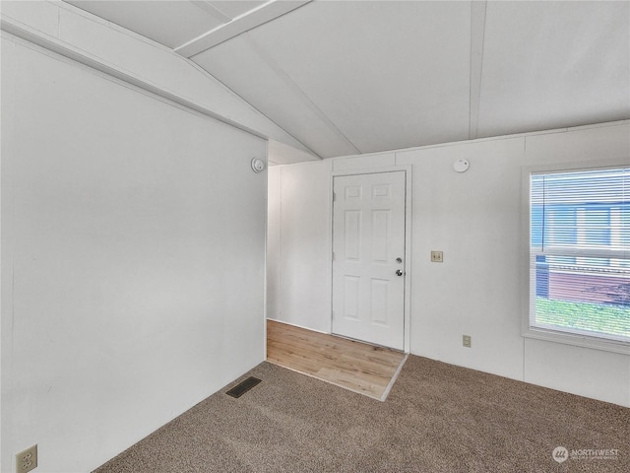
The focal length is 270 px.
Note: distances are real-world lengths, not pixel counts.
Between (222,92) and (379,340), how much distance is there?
9.26 feet

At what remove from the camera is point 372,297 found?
3.03 metres

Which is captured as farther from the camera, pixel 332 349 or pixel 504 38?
pixel 332 349

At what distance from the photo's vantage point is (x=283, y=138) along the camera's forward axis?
8.61 ft

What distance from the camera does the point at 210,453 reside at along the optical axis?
1.57 meters

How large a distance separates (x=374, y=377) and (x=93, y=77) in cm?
286

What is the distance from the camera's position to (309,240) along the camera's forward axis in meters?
3.41

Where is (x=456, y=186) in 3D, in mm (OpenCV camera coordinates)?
(1359, -478, 2586)

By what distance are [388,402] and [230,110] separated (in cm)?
253

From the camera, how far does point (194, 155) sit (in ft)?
6.34

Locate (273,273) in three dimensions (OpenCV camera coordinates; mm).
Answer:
(-579, 511, 3721)

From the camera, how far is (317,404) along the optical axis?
2012 mm

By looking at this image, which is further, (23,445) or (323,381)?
(323,381)

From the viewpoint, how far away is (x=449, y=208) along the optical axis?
8.61 feet

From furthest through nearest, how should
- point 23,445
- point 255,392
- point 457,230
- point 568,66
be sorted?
point 457,230, point 255,392, point 568,66, point 23,445

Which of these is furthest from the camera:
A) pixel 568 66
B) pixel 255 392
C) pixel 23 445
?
pixel 255 392

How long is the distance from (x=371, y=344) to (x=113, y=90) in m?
3.10

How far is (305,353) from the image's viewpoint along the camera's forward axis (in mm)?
2820

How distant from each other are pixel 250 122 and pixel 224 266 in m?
1.21

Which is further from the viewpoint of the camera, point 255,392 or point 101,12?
point 255,392

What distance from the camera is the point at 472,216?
8.25ft

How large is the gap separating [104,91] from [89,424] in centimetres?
180

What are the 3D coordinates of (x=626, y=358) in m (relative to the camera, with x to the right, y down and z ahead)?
(2.29, 0.89, 1.98)
